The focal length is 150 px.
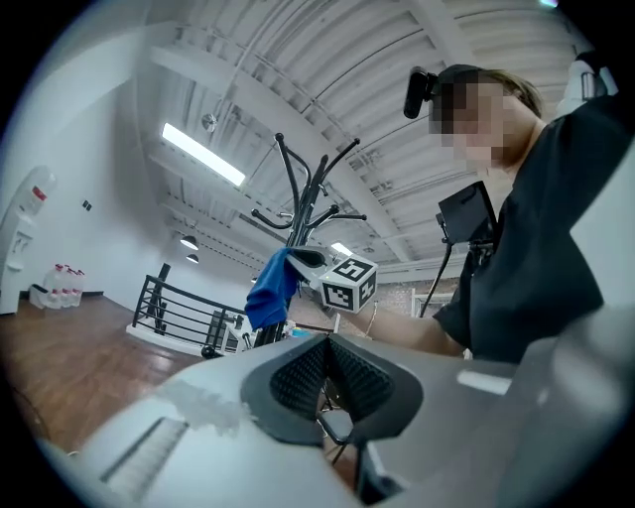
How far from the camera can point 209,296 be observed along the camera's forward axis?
18.414 ft

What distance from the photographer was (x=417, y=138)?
118.8 centimetres

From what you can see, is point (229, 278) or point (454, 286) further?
point (229, 278)

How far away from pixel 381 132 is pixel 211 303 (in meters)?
3.523

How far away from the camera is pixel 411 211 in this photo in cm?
213.7

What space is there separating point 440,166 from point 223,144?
2.942m

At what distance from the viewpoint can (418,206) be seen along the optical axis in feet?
6.580

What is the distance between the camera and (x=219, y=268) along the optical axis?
19.943 feet

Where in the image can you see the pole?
[299, 212]

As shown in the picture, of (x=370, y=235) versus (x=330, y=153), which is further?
(x=370, y=235)

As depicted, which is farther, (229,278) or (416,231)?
(229,278)

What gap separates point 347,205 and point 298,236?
7.377ft

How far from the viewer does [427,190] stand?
1.702 metres

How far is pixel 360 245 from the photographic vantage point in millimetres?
3463

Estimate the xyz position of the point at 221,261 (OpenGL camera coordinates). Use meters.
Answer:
(-4.593, -0.195, -6.176)

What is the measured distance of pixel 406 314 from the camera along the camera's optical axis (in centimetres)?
290.6

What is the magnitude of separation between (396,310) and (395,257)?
50.82 inches

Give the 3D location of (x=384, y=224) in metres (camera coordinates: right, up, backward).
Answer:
(0.983, 0.505, -2.186)
